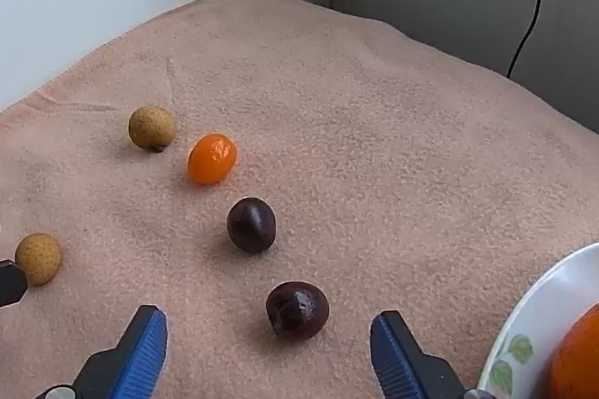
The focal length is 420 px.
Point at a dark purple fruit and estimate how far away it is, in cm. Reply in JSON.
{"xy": [297, 309], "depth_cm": 15.6}
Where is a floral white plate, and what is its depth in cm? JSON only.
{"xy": [516, 368], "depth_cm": 12.0}
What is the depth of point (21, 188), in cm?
24.9
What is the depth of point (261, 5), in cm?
35.7
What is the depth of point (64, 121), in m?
0.29
